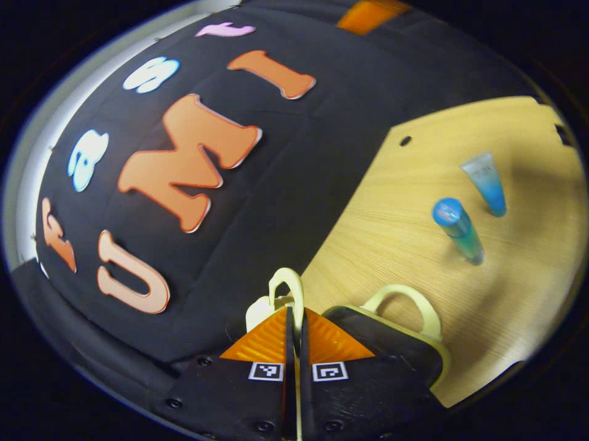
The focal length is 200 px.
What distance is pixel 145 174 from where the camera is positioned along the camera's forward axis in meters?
0.468

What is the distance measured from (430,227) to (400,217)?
0.114m

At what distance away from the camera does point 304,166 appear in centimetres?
65.8

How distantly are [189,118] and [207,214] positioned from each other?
368 millimetres

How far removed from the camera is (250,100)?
0.555 meters

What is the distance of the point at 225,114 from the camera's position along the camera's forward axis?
1.732ft

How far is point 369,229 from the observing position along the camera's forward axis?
561mm

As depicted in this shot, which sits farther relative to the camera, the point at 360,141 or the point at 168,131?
the point at 360,141

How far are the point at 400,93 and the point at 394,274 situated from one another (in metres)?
0.905

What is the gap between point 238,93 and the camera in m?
0.540

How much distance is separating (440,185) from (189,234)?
732 millimetres

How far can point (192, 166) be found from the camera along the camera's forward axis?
521 mm

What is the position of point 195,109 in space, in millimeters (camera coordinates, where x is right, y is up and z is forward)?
(-326, 419, 489)

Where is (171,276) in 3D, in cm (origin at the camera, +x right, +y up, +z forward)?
(-41.8, -21.3, 54.7)

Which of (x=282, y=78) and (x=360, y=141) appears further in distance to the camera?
(x=360, y=141)

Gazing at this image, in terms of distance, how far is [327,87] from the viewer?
2.028 ft

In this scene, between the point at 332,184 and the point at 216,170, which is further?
the point at 332,184

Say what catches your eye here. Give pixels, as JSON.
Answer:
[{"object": "blue-capped green bottle", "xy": [458, 230]}, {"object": "clear-to-blue tube", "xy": [486, 184]}]
